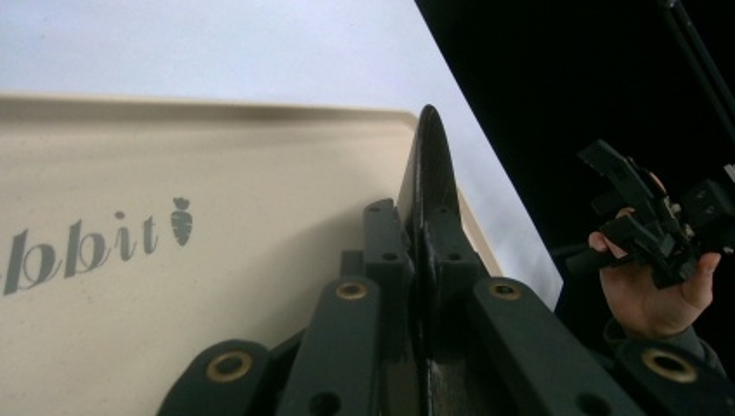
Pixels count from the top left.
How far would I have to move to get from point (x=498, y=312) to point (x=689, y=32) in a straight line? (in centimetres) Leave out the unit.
118.9
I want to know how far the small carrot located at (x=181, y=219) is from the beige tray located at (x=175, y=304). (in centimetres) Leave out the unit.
3.3
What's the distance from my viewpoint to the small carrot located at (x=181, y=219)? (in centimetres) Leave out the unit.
14.8
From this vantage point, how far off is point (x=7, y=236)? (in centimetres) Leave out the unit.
10.7
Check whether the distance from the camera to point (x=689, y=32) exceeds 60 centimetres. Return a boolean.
True
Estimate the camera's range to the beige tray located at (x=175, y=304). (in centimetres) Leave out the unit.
13.5
